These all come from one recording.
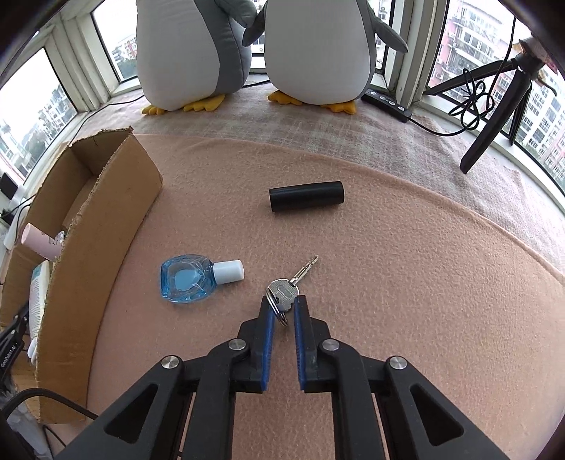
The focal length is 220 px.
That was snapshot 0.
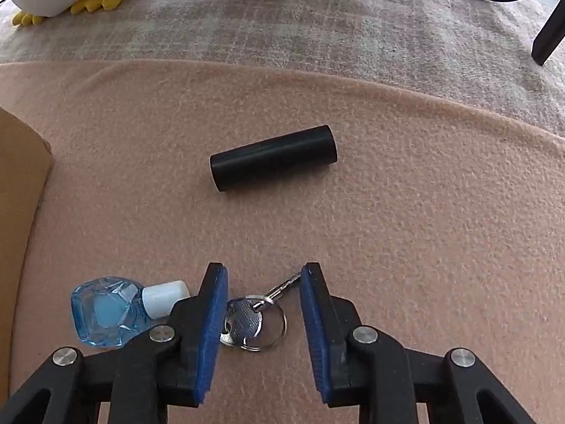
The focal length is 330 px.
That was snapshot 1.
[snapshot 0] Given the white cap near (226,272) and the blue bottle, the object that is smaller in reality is the white cap.
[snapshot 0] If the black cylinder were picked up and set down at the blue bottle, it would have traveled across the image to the left.
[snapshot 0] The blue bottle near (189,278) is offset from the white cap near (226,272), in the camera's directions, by 2.4 cm left, 0.5 cm down and 0.1 cm back.
